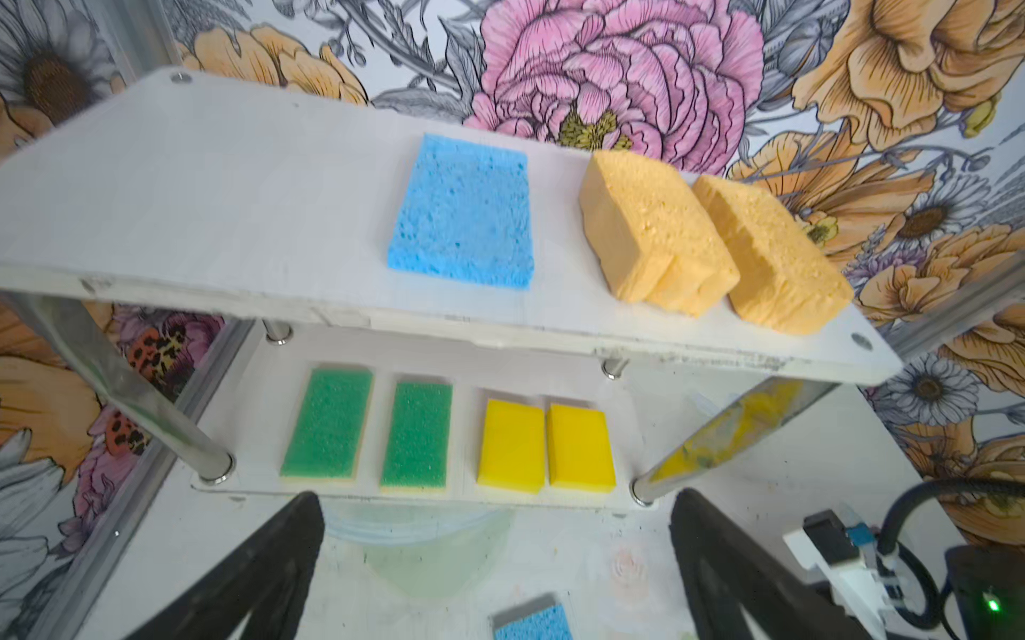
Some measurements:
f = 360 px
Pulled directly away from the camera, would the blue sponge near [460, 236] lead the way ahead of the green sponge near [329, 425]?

no

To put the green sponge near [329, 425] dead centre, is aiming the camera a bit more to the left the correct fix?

yes

